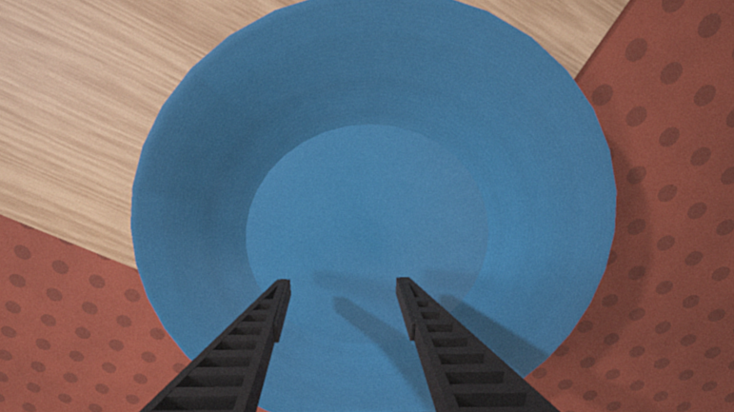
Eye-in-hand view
the point at [381, 383] left-right offset from the gripper axis - right by 24 millimeters
fingertip offset to the plate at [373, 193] - right by 15 millimeters, then up by 45 millimeters, then forward by 14 millimeters
tool-frame planar gripper move to the point at [107, 304] - left by 143 millimeters, then down by 28 millimeters
remaining fingertip advance to the point at [381, 383] - 8 millimeters
